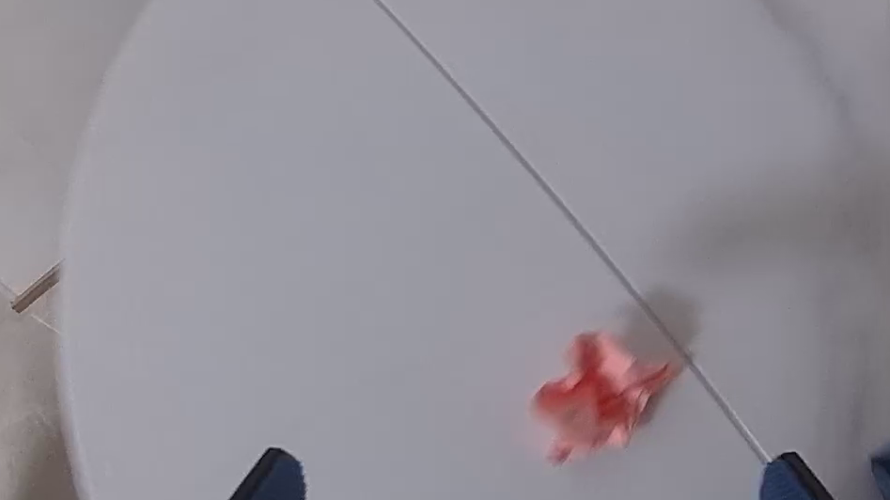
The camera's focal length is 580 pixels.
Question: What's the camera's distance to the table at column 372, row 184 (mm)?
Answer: That's 239 millimetres.

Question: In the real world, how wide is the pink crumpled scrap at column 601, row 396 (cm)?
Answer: I'd put it at 3.1 centimetres.

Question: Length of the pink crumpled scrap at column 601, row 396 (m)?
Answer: Estimated 0.047 metres.

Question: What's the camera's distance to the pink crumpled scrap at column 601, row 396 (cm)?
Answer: I'd estimate 19.5 centimetres.

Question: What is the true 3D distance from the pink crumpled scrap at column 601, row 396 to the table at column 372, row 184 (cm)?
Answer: It comes to 13.1 centimetres.

